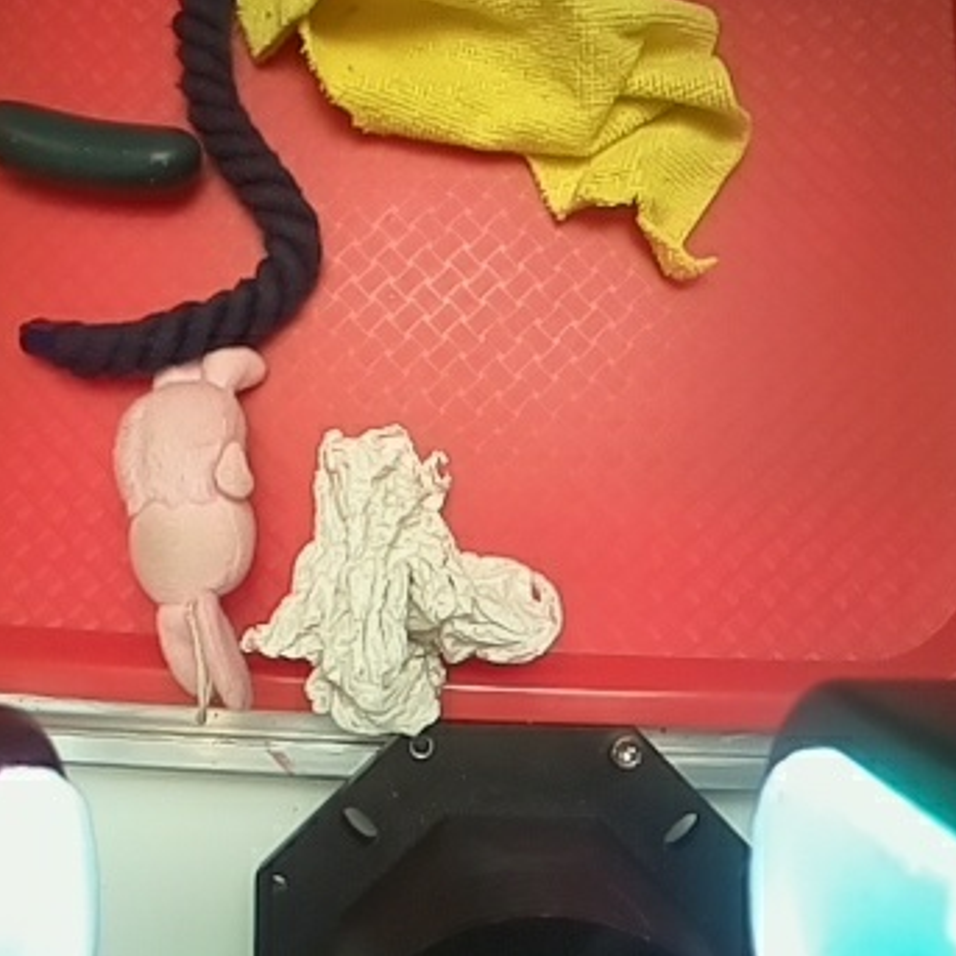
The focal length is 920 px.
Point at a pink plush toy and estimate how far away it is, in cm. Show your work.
Position in the image: (188, 494)
Endpoints: (128, 524), (254, 530)
Size in pixels = sqrt((254 - 128)^2 + (530 - 524)^2) = 126 px
Actual size ≈ 3.5 cm
Depth = focal length * actual size / size in pixels = 920 * 3.5 / 126 = 25.6 cm
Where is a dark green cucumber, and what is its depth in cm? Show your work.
Position in the image: (87, 149)
Endpoints: (80, 186), (91, 117)
Size in pixels = sqrt((91 - 80)^2 + (186 - 117)^2) = 70 px
Actual size ≈ 2.2 cm
Depth = focal length * actual size / size in pixels = 920 * 2.2 / 70 = 28.9 cm
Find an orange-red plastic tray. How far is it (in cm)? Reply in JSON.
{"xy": [851, 511], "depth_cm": 28.5}
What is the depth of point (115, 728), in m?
0.283
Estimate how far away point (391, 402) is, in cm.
29.1
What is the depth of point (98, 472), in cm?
29.0
